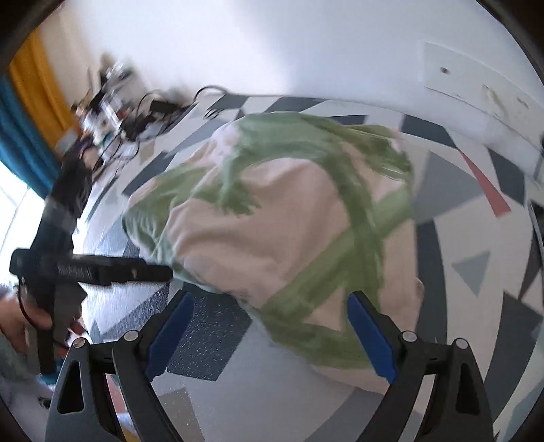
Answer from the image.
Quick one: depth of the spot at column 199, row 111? 44.9 cm or so.
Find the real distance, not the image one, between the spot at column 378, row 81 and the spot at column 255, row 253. Approximately 36.7 cm.
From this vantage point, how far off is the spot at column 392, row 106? It's roughly 28.4 cm from the lens.
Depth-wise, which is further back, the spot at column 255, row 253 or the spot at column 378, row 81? That would be the spot at column 378, row 81.
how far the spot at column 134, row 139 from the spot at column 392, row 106 About 67.0 cm, straight-line.
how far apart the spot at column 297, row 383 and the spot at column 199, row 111 It comes to 57.1 cm.
